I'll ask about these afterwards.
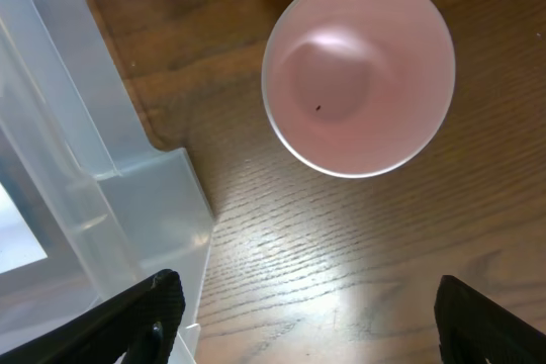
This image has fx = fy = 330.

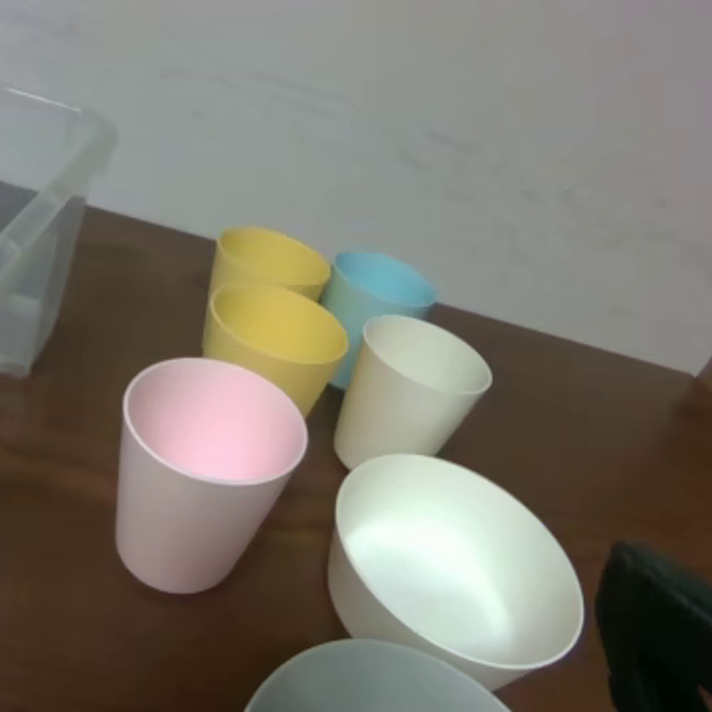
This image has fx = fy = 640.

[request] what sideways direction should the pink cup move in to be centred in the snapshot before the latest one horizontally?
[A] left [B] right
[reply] A
